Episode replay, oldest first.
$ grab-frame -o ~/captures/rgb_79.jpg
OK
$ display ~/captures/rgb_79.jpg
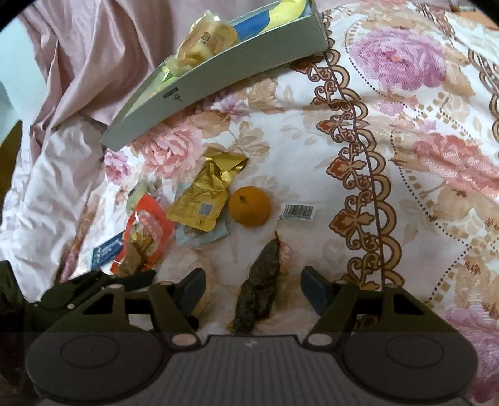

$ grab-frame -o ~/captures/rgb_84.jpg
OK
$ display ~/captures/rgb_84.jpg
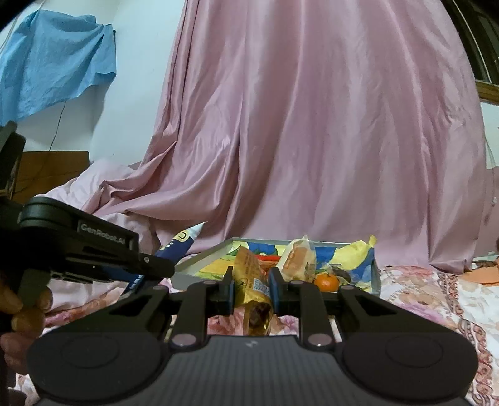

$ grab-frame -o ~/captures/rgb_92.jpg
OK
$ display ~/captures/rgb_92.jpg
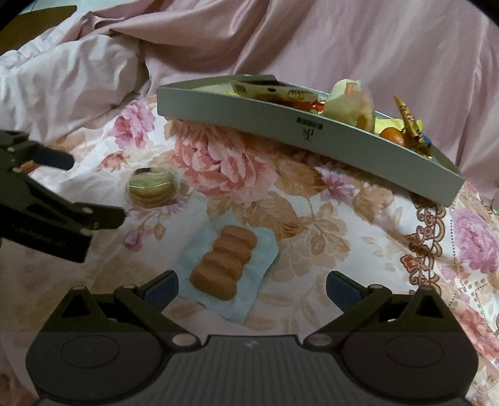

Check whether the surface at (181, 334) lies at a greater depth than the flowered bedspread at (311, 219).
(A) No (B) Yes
A
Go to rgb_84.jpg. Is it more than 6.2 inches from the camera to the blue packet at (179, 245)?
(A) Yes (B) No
A
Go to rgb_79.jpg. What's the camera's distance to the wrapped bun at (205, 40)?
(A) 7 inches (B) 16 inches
A
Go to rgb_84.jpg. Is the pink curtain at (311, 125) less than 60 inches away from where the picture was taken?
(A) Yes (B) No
A
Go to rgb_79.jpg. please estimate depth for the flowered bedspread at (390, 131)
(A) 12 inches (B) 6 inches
B
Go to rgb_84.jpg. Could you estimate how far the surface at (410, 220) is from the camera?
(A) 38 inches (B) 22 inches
B
